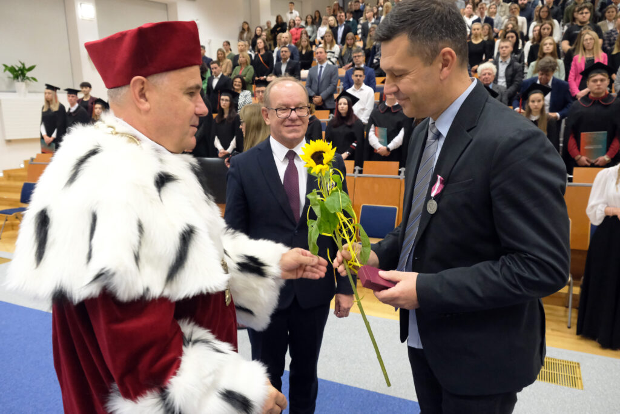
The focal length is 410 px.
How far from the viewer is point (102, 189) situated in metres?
0.89

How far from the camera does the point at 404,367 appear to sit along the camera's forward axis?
2.82m

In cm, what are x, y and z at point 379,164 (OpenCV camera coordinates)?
(96, -59, 562)

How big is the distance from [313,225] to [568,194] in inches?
150

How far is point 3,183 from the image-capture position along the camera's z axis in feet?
28.9

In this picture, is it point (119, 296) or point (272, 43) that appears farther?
point (272, 43)

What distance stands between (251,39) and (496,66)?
10109 mm

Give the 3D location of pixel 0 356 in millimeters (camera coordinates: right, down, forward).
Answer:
(-2306, 1109, 3027)

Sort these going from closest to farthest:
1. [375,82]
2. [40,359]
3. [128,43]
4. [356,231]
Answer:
[128,43]
[356,231]
[40,359]
[375,82]

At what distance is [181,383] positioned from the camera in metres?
0.87

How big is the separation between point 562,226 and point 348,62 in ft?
29.9

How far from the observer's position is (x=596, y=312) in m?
3.26

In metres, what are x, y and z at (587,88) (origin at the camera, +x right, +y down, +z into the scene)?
(3.57, -1.52, 5.25)

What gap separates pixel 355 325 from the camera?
3.45 metres

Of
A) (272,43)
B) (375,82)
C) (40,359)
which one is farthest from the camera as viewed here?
(272,43)

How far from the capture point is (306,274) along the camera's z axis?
1.52 meters

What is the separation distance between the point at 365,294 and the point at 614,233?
216 cm

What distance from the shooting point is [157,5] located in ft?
46.4

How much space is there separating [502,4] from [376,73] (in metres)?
3.41

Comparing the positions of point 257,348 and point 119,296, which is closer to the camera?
point 119,296

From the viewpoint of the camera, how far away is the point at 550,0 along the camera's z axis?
881 cm

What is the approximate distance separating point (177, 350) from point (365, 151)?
5.33m

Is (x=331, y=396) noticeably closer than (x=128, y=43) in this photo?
No
